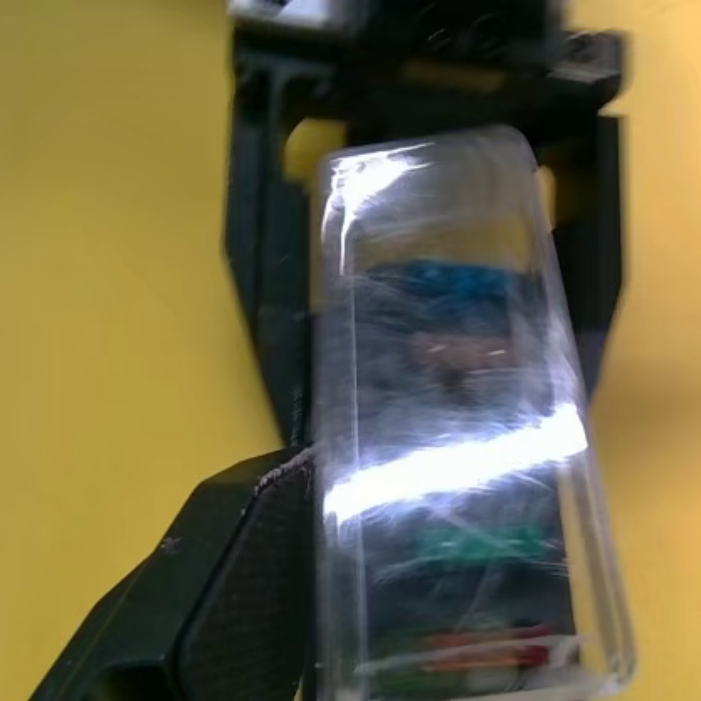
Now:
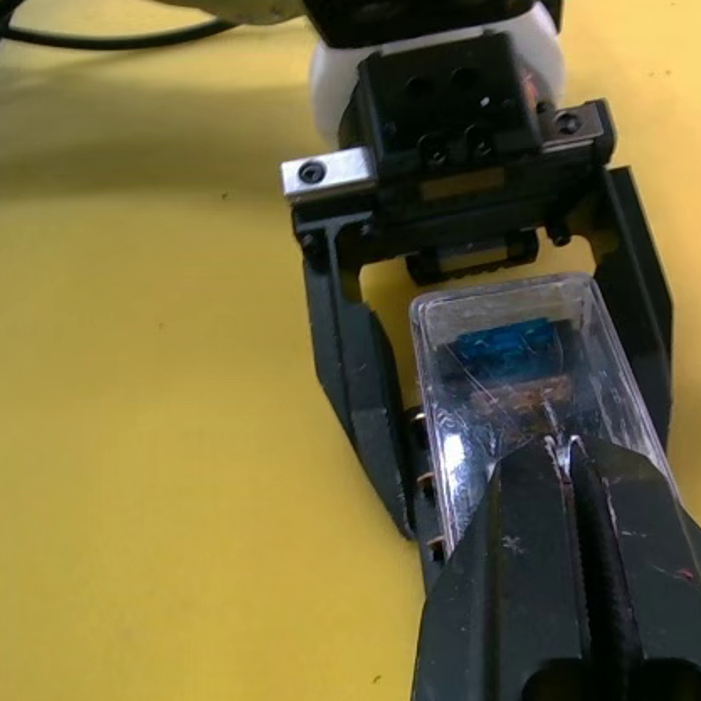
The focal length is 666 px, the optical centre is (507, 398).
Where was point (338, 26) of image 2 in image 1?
out of view
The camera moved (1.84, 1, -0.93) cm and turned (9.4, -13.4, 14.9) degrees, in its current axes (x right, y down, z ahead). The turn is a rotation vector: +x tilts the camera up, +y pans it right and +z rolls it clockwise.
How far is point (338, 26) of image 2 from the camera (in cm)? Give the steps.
Match in image 1: out of view, so can't triangulate
Depth by eye ~ 16.2 cm
